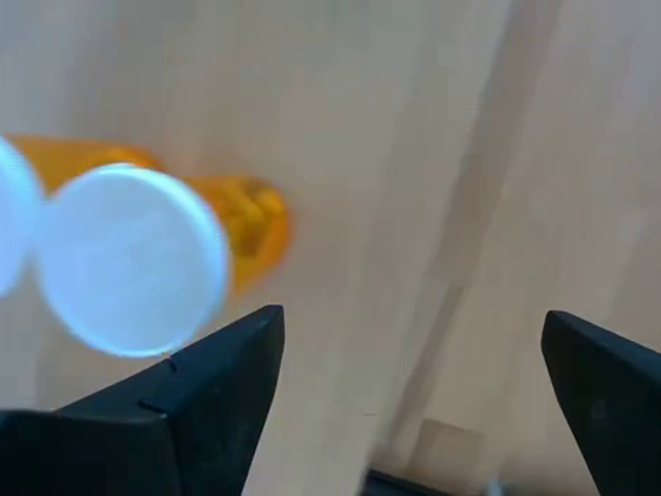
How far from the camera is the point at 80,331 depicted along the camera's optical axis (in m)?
0.116

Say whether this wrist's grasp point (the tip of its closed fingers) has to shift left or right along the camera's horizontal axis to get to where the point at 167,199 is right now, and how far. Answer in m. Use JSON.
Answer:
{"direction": "left", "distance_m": 0.058}

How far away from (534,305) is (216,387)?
274 millimetres

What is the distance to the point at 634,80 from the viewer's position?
25.3cm

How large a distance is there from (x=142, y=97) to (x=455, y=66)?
0.368ft

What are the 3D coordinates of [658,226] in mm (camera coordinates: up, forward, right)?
(14, 266, 212)

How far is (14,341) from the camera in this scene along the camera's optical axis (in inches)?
8.10

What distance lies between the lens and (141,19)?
0.535ft

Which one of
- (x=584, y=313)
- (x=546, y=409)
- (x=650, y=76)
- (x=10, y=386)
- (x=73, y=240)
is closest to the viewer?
(x=73, y=240)

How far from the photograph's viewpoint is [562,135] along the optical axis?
0.882 feet

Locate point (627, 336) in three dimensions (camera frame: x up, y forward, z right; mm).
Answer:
(-61, 284, 203)

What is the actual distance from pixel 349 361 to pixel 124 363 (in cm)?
9.8

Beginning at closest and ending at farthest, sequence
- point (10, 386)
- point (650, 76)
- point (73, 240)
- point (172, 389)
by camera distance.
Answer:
1. point (172, 389)
2. point (73, 240)
3. point (10, 386)
4. point (650, 76)

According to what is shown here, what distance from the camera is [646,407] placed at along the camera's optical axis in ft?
0.215

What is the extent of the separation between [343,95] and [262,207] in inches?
1.86

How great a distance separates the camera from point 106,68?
0.557ft

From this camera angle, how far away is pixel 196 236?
0.105 m

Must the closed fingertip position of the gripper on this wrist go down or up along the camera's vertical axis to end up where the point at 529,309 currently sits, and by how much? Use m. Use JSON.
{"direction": "down", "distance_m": 0.022}

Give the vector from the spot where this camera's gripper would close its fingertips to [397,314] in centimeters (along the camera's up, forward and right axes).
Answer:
(-0.5, 5.7, 0.4)

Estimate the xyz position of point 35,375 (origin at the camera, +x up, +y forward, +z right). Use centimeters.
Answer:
(-5.6, 20.8, -12.9)

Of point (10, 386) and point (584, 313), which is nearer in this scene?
point (10, 386)

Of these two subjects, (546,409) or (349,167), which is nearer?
(349,167)

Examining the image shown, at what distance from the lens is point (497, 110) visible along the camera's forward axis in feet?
0.901

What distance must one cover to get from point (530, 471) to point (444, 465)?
6.5 cm

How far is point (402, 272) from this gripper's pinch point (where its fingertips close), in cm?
5.5

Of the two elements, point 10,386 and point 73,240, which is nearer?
point 73,240

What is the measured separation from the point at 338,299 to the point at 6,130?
0.470ft
